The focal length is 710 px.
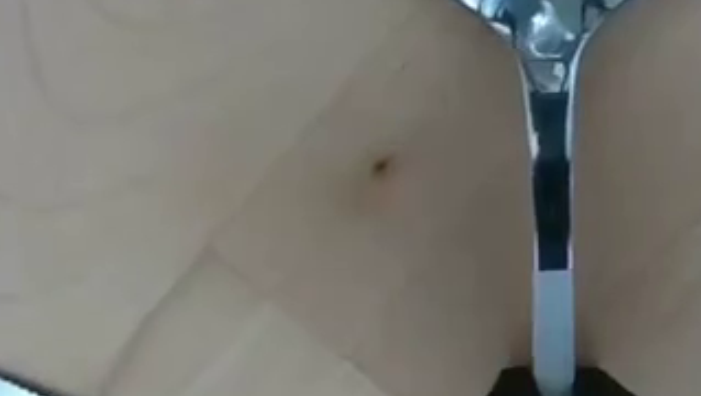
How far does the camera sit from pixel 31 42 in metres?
0.09

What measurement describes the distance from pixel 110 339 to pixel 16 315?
0.040ft

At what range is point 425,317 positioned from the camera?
87 mm

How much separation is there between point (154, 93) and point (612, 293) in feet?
0.19

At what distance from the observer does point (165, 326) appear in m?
0.09

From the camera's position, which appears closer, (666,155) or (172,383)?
(666,155)

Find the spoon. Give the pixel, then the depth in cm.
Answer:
(546, 194), 8.1 cm

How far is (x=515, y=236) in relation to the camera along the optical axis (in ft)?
0.27

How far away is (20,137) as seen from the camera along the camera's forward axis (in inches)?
3.54

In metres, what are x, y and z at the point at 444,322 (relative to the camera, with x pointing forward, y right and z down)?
(0.086, 0.012, 0.015)

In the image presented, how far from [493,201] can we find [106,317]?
51mm

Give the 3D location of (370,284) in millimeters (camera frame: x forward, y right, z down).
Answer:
(87, 3, 11)

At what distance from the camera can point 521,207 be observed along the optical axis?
0.265 feet

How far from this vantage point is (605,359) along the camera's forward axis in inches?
3.31

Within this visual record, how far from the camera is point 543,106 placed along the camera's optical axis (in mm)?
77

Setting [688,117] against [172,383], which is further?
[172,383]

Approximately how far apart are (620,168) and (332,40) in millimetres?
34
